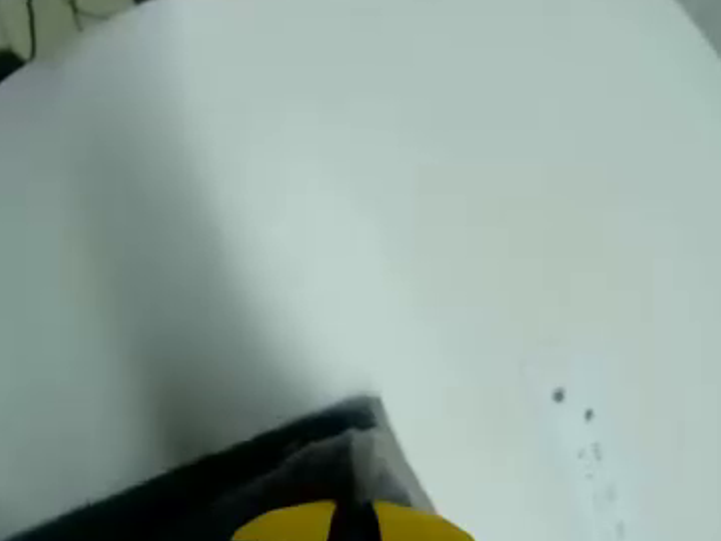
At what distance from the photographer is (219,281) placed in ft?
0.87

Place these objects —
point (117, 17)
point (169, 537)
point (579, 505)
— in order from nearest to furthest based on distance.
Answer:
point (169, 537)
point (579, 505)
point (117, 17)

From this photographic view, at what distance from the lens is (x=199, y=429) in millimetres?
240

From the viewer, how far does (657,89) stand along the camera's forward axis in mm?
380

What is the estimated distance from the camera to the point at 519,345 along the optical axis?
11.10 inches

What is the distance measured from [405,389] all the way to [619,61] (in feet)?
1.41

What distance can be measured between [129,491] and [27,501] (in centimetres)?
9.7

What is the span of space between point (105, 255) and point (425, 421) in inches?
9.72

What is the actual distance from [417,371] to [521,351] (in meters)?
0.08

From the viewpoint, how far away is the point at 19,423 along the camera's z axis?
0.729ft

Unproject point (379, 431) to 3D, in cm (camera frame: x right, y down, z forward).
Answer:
(1.3, 10.1, 25.5)

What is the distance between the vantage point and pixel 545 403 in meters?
0.27

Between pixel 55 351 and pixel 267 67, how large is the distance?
0.27 m

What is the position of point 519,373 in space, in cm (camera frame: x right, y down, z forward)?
(11.2, 7.0, 27.7)

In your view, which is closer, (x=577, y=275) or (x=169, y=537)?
(x=169, y=537)

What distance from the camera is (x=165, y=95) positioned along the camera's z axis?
0.30m

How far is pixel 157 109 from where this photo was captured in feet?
0.96

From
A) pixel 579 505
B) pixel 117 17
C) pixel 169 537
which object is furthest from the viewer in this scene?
pixel 117 17

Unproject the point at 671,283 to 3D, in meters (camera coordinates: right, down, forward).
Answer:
(0.285, 0.004, 0.316)

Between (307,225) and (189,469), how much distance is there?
0.586ft

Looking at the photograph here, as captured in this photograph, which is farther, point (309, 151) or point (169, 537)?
point (309, 151)

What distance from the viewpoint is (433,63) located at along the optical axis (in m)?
0.33
